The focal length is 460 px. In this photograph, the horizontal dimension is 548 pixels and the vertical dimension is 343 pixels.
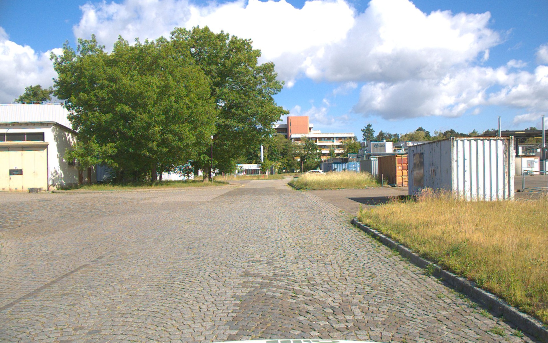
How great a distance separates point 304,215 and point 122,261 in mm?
9311

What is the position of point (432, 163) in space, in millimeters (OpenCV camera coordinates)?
(6746, -206, 20144)

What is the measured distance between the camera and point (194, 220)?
15102 millimetres

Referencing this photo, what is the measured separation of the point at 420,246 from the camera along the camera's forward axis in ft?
28.1

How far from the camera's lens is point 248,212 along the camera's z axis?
17.5 metres

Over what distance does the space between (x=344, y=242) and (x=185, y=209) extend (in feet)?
34.6

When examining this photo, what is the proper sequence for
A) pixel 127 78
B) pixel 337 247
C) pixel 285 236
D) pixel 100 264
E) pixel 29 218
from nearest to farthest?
pixel 100 264 → pixel 337 247 → pixel 285 236 → pixel 29 218 → pixel 127 78

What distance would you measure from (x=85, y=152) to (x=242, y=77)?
25664mm

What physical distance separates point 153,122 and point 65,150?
9.45 meters

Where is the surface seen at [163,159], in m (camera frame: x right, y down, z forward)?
(-10.67, -0.82, 42.68)

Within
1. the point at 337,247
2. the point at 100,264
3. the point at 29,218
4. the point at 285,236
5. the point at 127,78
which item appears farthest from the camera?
the point at 127,78

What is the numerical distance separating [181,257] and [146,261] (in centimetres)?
62

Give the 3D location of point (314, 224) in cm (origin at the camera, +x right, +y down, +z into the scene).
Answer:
(108, 159, 1388)

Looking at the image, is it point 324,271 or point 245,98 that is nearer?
point 324,271

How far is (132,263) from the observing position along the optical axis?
811 centimetres

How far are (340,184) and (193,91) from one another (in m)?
14.9

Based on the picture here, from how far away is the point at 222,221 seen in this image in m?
14.4

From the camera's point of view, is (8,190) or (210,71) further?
(210,71)

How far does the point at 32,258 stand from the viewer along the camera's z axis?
903 cm

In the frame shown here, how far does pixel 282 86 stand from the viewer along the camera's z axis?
5524 centimetres

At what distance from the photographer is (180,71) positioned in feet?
138

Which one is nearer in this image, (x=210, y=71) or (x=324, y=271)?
(x=324, y=271)

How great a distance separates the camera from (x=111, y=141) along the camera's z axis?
40.1 m
